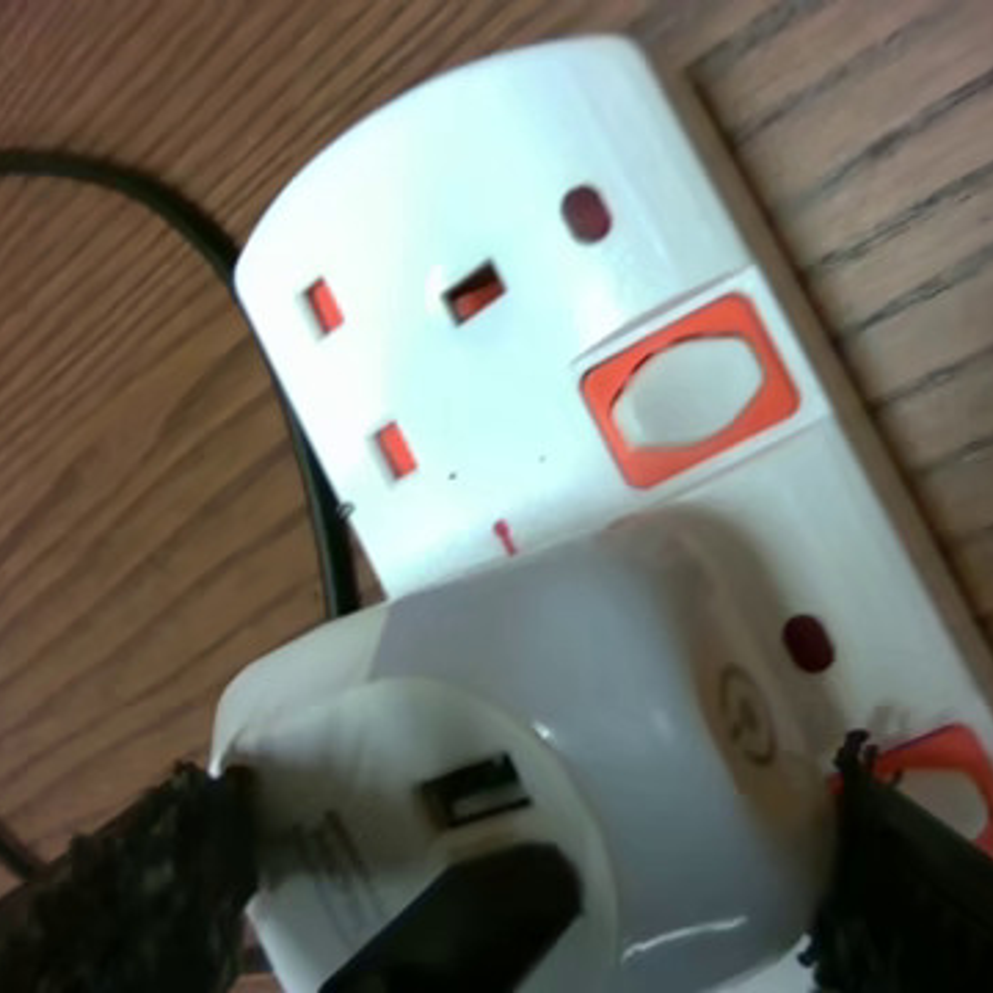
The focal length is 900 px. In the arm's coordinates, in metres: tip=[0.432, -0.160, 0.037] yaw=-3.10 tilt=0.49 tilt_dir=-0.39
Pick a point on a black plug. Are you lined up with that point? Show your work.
Black plug: at (464, 897)
Where the gripper would land: (547, 820)
Offset right in the image ≈ 0.003 m
Offset up in the image ≈ 0.006 m (measured parallel to the ground, though from here the point appears below the landing spot)
Image right, in the arm's axes = (cos(yaw), sin(yaw)) = (cos(-3.10), sin(-3.10)) = (-0.999, -0.042)
Image up, in the arm's axes = (-sin(yaw), cos(yaw)) = (0.042, -0.999)
Move = offset right × image right + offset up × image up = 0.003 × (-0.999, -0.042) + 0.006 × (0.042, -0.999) = (-0.003, -0.006) m
New position = tip + move = (0.432, -0.160) + (-0.003, -0.006) = (0.429, -0.166) m
Distance to move = √((-0.003)² + (-0.006)²) = 0.007 m
Lined up (within 0.02 m)? 0.007 < 0.02, so yes
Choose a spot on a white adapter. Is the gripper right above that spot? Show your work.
White adapter: at (530, 746)
Where the gripper would land: (547, 820)
Offset right in the image ≈ 0.005 m
Offset up in the image ≈ 0.017 m
Image right, in the arm's axes = (cos(yaw), sin(yaw)) = (cos(-3.10), sin(-3.10)) = (-0.999, -0.042)
Image up, in the arm's axes = (-sin(yaw), cos(yaw)) = (0.042, -0.999)
Move = offset right × image right + offset up × image up = 0.005 × (-0.999, -0.042) + 0.017 × (0.042, -0.999) = (-0.004, -0.017) m
New position = tip + move = (0.432, -0.160) + (-0.004, -0.017) = (0.428, -0.177) m
Distance to move = √((-0.004)² + (-0.017)²) = 0.017 m
Lined up (within 0.02 m)? 0.017 < 0.02, so yes
